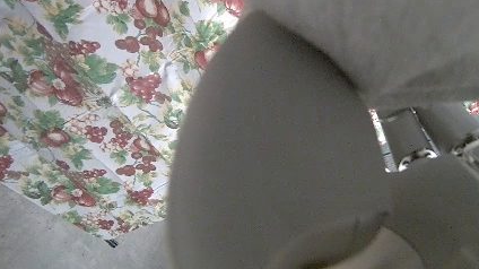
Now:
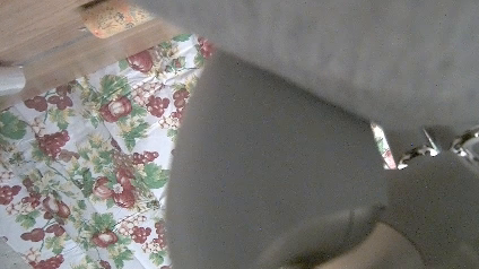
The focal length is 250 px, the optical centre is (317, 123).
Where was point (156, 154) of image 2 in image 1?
[97, 44]
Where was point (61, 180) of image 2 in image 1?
out of view
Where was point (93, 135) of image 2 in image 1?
[11, 18]
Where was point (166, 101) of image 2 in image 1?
out of view
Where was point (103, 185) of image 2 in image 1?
[40, 80]
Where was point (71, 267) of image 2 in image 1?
[24, 167]
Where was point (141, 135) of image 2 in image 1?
[74, 20]
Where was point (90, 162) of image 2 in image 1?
[17, 52]
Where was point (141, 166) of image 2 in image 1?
[81, 58]
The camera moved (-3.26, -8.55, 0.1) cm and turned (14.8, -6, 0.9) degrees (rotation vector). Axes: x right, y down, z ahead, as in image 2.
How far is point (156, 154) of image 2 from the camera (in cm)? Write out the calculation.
Same point in image 1: (97, 44)
Lens distortion: small, but non-square pixels can throw off triangulation
Depth by eye: about 75.2 cm
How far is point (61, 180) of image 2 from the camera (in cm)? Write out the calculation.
Same point in image 1: out of view, so can't triangulate
Depth by eye: about 77.5 cm
